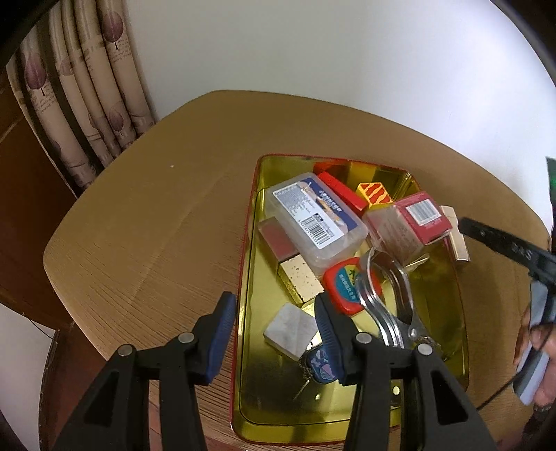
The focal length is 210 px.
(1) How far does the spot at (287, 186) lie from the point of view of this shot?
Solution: 19.9 cm
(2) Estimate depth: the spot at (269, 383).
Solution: 16.1 cm
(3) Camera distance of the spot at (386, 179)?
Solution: 22.1 cm
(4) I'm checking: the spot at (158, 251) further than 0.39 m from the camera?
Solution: No
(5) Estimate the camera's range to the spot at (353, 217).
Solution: 18.2 cm
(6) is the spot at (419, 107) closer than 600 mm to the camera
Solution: Yes
